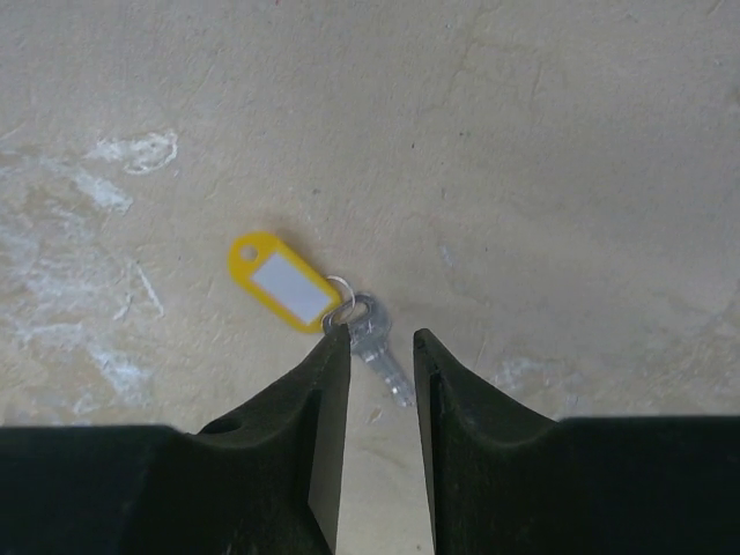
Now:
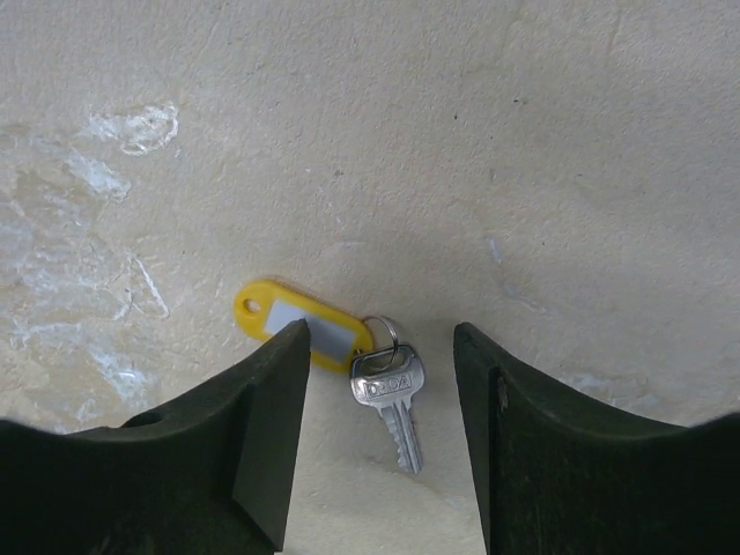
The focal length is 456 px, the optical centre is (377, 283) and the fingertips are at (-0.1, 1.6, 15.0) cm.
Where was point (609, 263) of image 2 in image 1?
[539, 265]
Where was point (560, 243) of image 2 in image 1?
[499, 249]
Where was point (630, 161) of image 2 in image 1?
[552, 183]
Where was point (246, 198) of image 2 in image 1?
[236, 212]
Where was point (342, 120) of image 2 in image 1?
[320, 147]
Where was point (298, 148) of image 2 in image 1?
[282, 170]
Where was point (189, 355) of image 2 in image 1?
[182, 350]
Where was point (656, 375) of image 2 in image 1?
[580, 357]
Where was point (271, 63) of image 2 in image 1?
[259, 99]
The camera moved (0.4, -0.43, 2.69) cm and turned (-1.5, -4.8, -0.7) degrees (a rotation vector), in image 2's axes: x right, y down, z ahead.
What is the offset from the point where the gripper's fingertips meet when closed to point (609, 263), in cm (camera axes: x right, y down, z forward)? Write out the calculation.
In image 1: (539, 265)
Lens distortion: small
With the camera's turn undone = (539, 265) rotated by (1.5, 4.8, 0.7) degrees = (584, 254)
Parallax in x = 584 - 609 = -25 px
Pixels from centre = 584 - 377 = 207 px
Depth = (focal length * move right - pixels from centre * move ahead) / parallax = (456 * 0.4 - 207 * 2.69) / (-25) = (182.4 - 556.83) / (-25) = -374.43 / (-25) = 15.0 cm
Right of the camera = (x - centre x) * depth / focal length = (609 - 377) * 15.0 / 456 = 7.6 cm
Down from the camera = (y - centre y) * depth / focal length = (263 - 283) * 15.0 / 456 = -0.7 cm
Offset = (right, down, depth) - fingertips = (7.6, -0.7, 15.0) - (-0.1, 1.6, 15.0) = (7.7, -2.3, 0.0) cm
If I closed now, would that point be between the fingertips? no
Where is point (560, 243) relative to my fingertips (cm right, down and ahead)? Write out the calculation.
In image 1: (499, 249)
Lens distortion: small
With the camera's turn undone = (499, 249) rotated by (1.5, 4.8, 0.7) degrees = (542, 238)
Parallax in x = 542 - 560 = -18 px
Pixels from centre = 542 - 377 = 165 px
Depth = (focal length * move right - pixels from centre * move ahead) / parallax = (456 * 0.4 - 165 * 2.69) / (-18) = (182.4 - 443.85) / (-18) = -261.45 / (-18) = 14.5 cm
Right of the camera = (x - centre x) * depth / focal length = (560 - 377) * 14.5 / 456 = 5.8 cm
Down from the camera = (y - centre y) * depth / focal length = (243 - 283) * 14.5 / 456 = -1.3 cm
Offset = (right, down, depth) - fingertips = (5.8, -1.3, 14.5) - (-0.1, 1.6, 15.0) = (5.9, -2.9, -0.5) cm
If I closed now, would that point be between the fingertips? no
